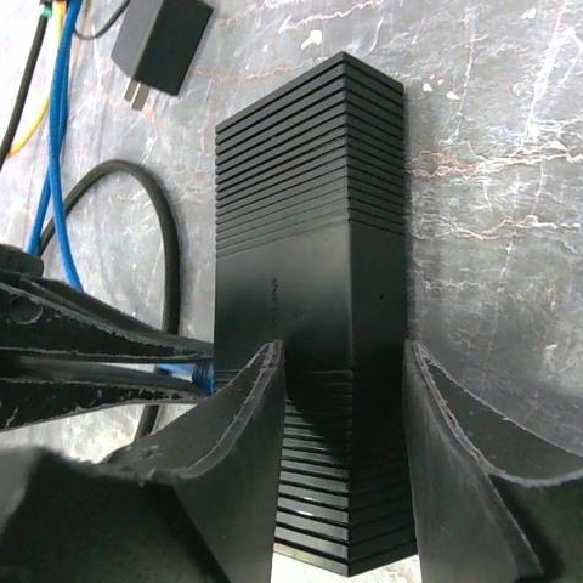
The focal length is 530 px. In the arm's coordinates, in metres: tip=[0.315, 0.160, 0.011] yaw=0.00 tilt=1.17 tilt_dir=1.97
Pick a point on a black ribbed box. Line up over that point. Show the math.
Black ribbed box: pixel (311, 148)
Going straight down, the gripper lands at: (345, 353)
Gap right in the image ~ -0.005 m
Gap up in the image ~ 0.060 m
Image right, in the arm's axes = (cos(yaw), sin(yaw)) = (cos(0.00), sin(0.00)) = (1.000, 0.000)
Image up, in the arm's axes = (-sin(yaw), cos(yaw)) = (0.000, 1.000)
Move = gap right * image right + gap up * image up = -0.005 * (1.000, 0.000) + 0.060 * (0.000, 1.000) = (-0.005, 0.060) m
Goal = tip + move = (0.315, 0.160) + (-0.005, 0.060) = (0.310, 0.220) m
Length of the move = sqrt((-0.005)**2 + 0.060**2) = 0.060 m
Lined up before the move (within 0.02 m)? 0.060 >= 0.02, so no
